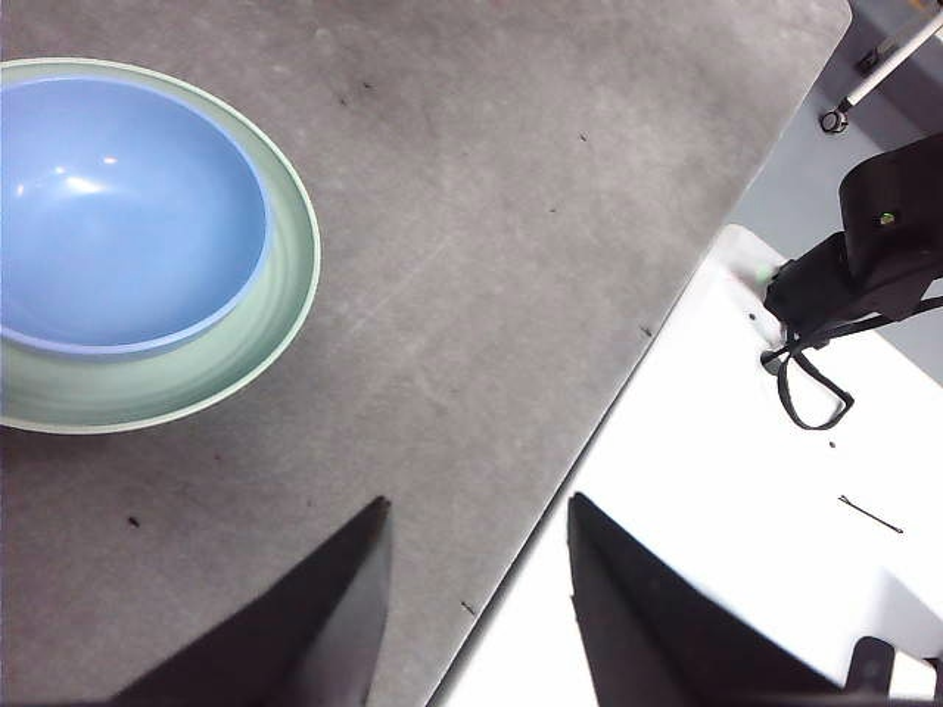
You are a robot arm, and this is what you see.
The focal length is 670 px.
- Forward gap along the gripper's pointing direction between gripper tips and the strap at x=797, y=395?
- 33.6 cm
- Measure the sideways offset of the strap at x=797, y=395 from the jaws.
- Right by 22.5 cm
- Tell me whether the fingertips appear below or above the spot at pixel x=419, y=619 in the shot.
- Above
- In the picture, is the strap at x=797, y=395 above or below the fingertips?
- Above
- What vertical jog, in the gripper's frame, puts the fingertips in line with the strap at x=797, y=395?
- Down by 12.5 cm
